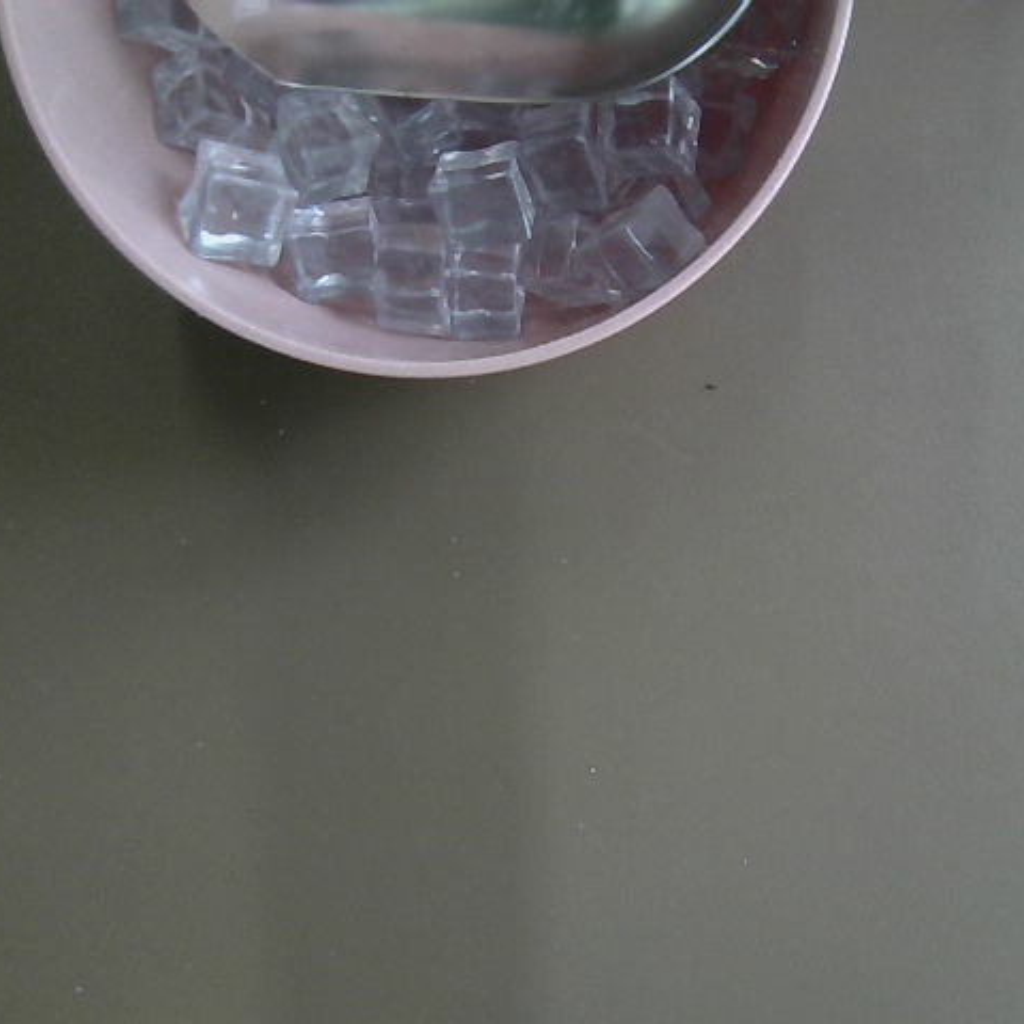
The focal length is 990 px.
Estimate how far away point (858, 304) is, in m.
0.324
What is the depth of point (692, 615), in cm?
32.8
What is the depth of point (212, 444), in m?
0.328
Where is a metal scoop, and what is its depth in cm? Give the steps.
Location: (521, 52)
Endpoints: (242, 51), (702, 51)
Apparent size = 702 − 242 = 460 px
True size ≈ 11.8 cm
Distance = focal length × true size ÷ apparent size = 990 × 11.8 ÷ 460 = 25.4 cm
